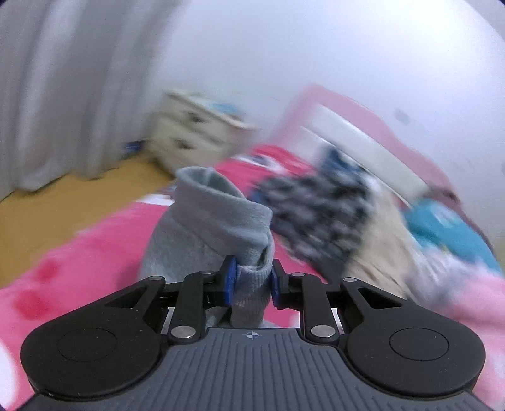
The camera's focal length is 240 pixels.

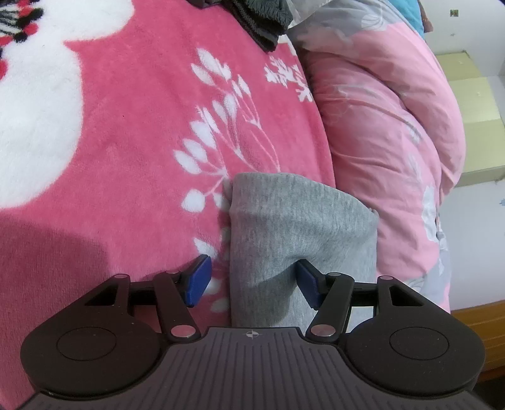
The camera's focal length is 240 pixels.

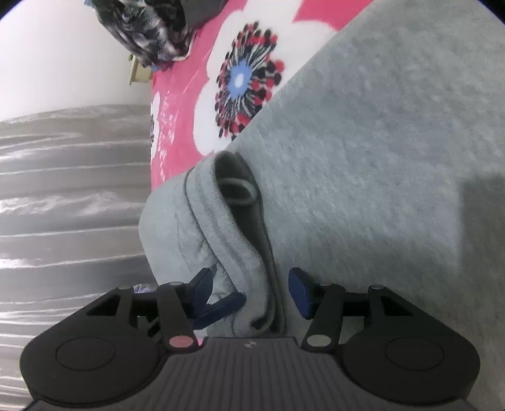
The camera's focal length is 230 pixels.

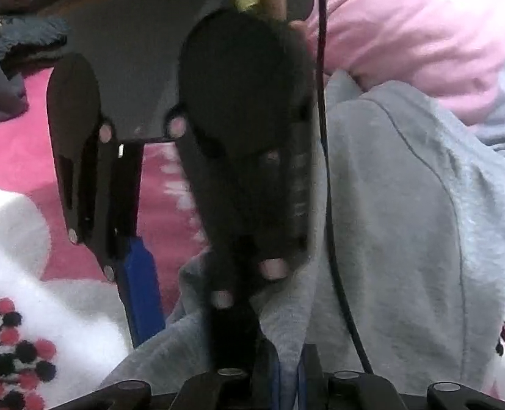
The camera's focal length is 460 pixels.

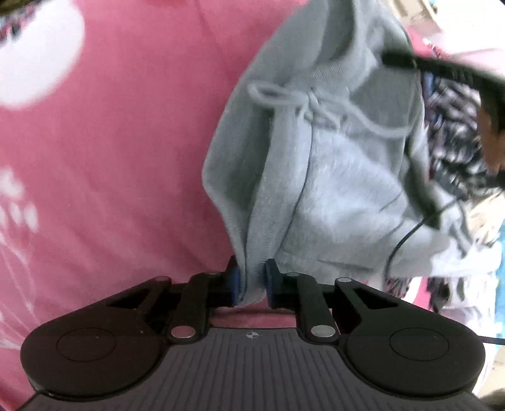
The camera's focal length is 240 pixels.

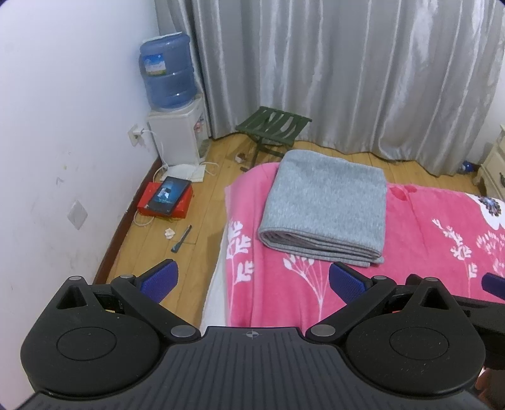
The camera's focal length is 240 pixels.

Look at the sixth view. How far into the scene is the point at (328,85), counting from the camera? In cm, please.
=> 115.3 cm
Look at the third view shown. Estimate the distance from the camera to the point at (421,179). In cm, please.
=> 7.5 cm
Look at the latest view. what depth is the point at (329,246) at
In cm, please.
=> 39.6 cm
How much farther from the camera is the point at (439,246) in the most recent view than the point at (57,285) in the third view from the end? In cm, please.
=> 20.3 cm
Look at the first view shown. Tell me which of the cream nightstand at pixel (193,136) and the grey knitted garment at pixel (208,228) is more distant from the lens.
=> the cream nightstand
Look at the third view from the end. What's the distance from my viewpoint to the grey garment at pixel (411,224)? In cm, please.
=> 32.3 cm
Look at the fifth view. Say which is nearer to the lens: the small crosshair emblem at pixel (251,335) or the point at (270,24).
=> the small crosshair emblem at pixel (251,335)
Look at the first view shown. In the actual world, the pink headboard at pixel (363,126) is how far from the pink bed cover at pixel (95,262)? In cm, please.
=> 146.0 cm
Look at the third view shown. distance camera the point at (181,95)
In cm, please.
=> 34.8 cm
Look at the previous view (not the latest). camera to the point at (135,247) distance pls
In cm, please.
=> 14.0 cm
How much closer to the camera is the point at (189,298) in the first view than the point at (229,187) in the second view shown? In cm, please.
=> 9.1 cm
